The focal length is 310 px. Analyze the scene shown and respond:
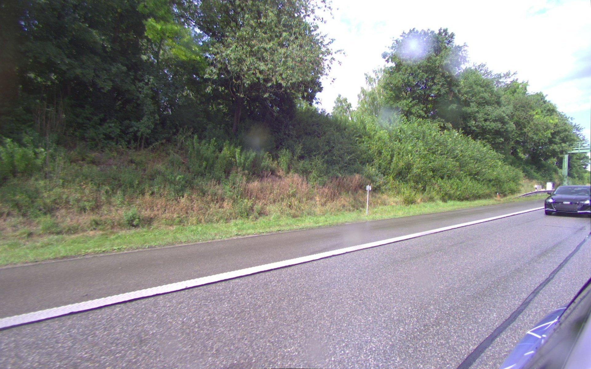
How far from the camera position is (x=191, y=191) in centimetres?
1181

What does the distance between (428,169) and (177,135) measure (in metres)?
18.4

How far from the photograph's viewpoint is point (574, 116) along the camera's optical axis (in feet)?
188

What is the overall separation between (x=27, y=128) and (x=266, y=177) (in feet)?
30.3

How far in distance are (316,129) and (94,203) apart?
14605mm

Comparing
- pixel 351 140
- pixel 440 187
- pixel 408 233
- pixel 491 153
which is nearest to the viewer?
pixel 408 233

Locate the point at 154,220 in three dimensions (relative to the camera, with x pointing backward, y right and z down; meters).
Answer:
(-10.04, -4.48, 1.26)

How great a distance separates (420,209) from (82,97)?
1689cm

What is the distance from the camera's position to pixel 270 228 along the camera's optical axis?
31.8ft

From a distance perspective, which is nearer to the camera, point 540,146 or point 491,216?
point 491,216

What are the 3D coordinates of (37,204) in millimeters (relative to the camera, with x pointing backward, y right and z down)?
(-8446, -7034, 615)

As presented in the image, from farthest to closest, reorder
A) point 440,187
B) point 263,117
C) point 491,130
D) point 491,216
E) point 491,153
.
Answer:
1. point 491,130
2. point 491,153
3. point 440,187
4. point 263,117
5. point 491,216

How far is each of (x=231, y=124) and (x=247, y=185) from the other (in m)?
6.59

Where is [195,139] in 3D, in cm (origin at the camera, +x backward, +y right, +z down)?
(-1483, -464, -194)

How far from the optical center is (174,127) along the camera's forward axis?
1540cm

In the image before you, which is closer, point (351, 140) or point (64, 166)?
point (64, 166)

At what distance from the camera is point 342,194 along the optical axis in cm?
1693

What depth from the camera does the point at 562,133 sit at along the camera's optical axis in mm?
50573

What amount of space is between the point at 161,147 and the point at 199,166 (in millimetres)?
2099

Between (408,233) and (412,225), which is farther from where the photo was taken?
(412,225)

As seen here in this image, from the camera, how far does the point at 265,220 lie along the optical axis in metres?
12.0

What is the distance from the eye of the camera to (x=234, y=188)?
13.0 meters

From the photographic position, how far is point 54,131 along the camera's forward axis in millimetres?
11106
